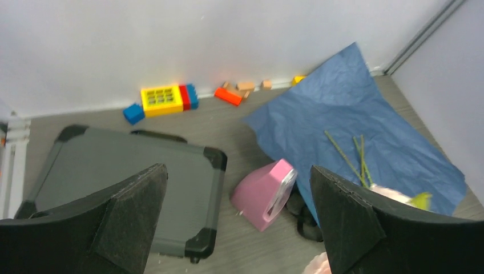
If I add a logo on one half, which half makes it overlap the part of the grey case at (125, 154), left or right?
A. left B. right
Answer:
A
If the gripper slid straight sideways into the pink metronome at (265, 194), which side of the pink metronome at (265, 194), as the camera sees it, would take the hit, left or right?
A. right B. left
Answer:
B
